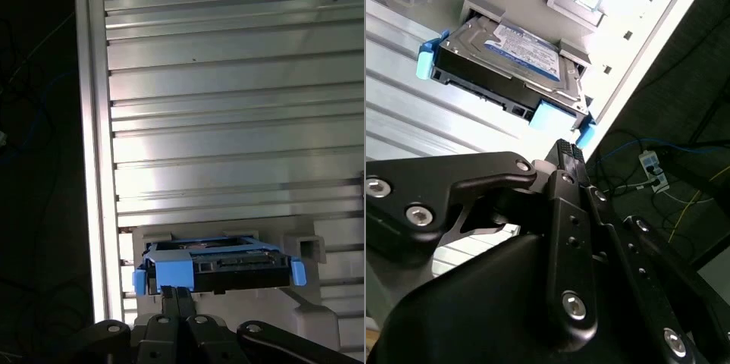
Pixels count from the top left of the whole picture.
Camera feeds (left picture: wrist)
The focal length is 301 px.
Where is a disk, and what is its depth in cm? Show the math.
Position in the image: (231, 265)
Edge pixels: (136, 266), (302, 263)
Size in pixels = sqrt((302 - 136)**2 + (266 - 263)**2) = 166 px
Actual size ~ 11.4 cm
Distance from the camera = focal length * actual size / size in pixels = 301 * 11.4 / 166 = 20.7 cm
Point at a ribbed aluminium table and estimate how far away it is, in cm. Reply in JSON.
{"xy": [231, 114], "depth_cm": 37.0}
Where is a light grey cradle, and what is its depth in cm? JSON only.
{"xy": [309, 246], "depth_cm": 33.2}
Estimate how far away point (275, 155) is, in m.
0.366
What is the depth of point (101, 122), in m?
0.375
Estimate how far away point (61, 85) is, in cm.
122.5
